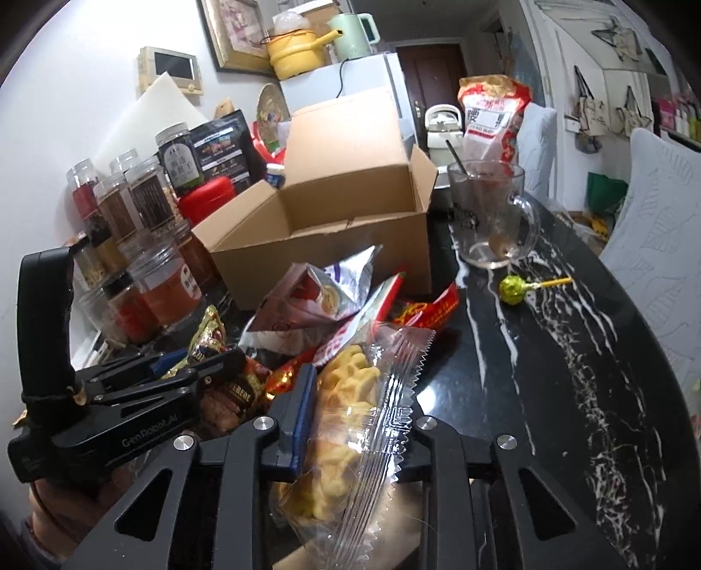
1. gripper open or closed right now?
It's partly closed, with the jaws around a clear-wrapped snack.
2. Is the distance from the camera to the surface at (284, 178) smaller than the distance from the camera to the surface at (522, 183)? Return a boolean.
false
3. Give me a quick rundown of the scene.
A gripper is working over a black marble-patterned table with an open cardboard box and several wrapped snacks. Spice jars are stacked on the left, and a glass mug sits on the right. Behind the table there's a white appliance with a yellow pot on top, white-covered chairs and a dark door.
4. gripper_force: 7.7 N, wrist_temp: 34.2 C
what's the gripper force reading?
7.7 N
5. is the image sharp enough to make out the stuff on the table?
Yes, reasonably sharp and well lit
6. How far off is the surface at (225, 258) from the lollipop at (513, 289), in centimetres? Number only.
29.3
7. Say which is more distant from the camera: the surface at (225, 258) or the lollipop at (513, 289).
surface at (225, 258)
